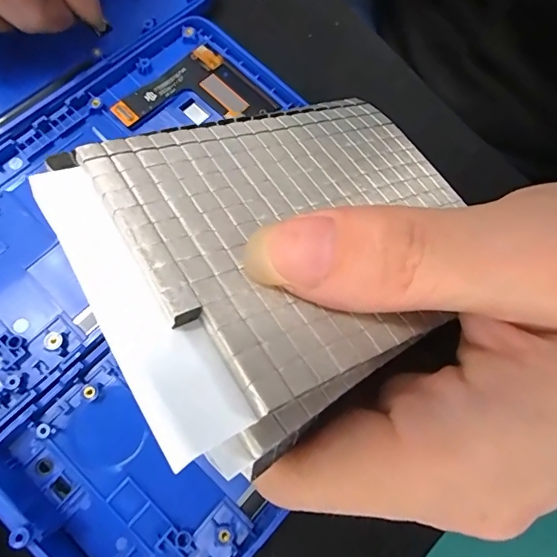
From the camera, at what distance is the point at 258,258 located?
0.10 m

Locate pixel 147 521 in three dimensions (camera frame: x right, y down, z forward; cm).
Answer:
(-4.0, 7.4, 13.6)

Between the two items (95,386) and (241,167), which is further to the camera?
(95,386)

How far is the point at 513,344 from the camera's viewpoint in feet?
0.29

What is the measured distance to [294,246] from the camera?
0.09 meters

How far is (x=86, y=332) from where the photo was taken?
0.494 ft

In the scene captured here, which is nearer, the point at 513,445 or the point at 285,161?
the point at 513,445

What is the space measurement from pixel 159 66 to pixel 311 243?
0.435 ft

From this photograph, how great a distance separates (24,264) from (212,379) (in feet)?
0.35

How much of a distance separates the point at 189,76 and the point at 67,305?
0.10 m

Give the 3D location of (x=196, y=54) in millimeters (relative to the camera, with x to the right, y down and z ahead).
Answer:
(-34, -94, 184)

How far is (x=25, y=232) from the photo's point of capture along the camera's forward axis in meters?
0.16

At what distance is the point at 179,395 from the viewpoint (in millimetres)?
81

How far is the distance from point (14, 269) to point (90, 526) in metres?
0.09

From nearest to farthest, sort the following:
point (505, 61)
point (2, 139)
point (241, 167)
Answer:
point (241, 167) → point (2, 139) → point (505, 61)

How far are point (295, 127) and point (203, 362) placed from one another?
0.272 ft

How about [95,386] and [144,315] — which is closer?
[144,315]

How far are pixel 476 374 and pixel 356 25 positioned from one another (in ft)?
1.09

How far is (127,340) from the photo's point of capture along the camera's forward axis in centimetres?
8.6

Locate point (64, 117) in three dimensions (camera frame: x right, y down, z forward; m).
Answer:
(-0.084, -0.063, 0.170)

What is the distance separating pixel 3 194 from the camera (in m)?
0.16

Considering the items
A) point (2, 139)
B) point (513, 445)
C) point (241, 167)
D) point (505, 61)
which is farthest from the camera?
point (505, 61)

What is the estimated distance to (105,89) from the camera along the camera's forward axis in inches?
6.92
